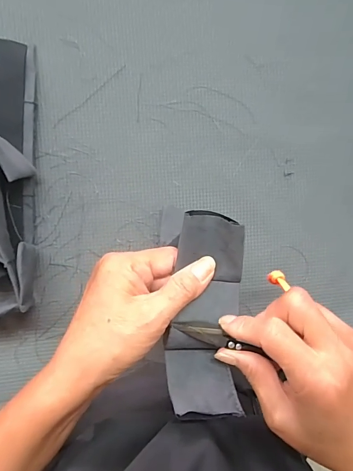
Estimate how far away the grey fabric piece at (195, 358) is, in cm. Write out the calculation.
Opposite edges: (204, 210), (204, 415)
Actual size: about 13.1 cm
Size in pixels = 415 - 210 = 205 px
Focal length: about 350 px
Distance = focal length * actual size / size in pixels = 350 * 13.1 / 205 = 22.4 cm
